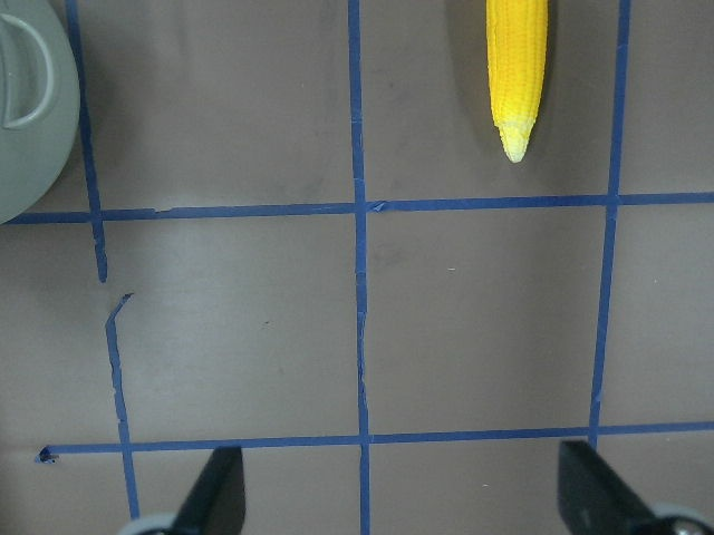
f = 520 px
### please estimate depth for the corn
Roughly 419 mm

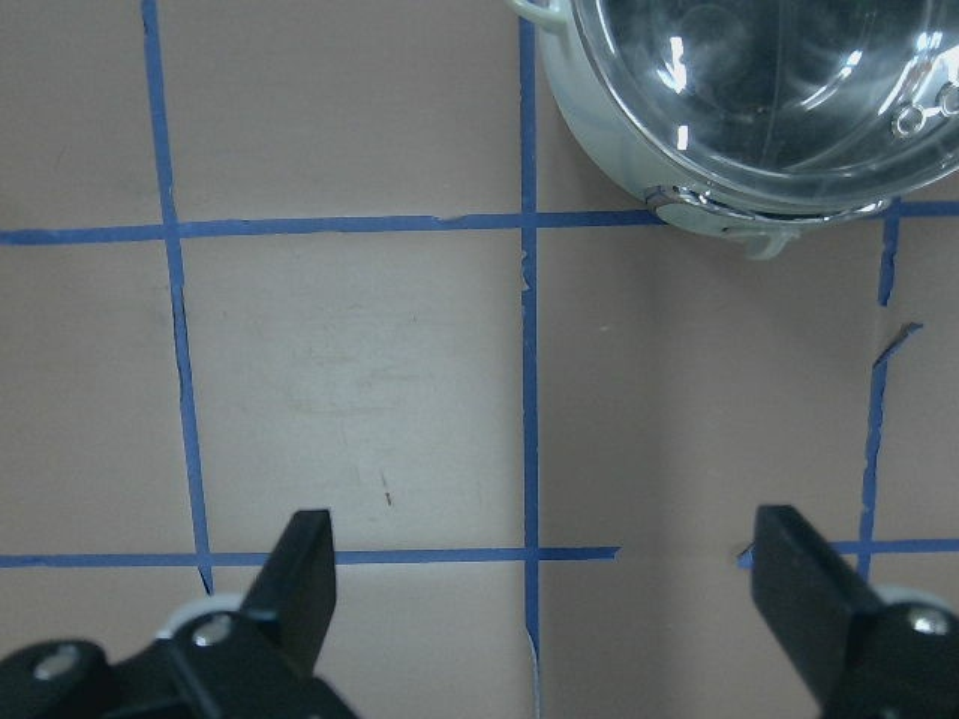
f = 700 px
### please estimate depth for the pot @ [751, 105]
Roughly 407 mm

